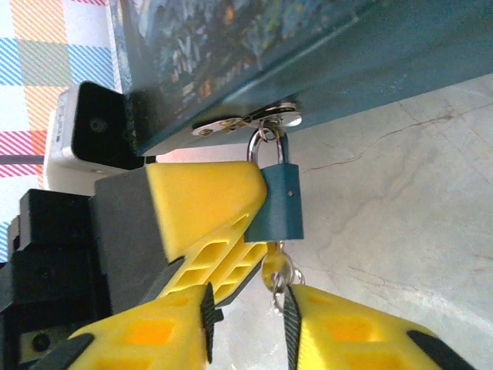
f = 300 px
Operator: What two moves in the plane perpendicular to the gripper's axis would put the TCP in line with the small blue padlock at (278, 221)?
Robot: Right: 0.010 meters, up: 0.021 meters.
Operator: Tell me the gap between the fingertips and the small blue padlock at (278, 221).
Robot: 0.026 meters.
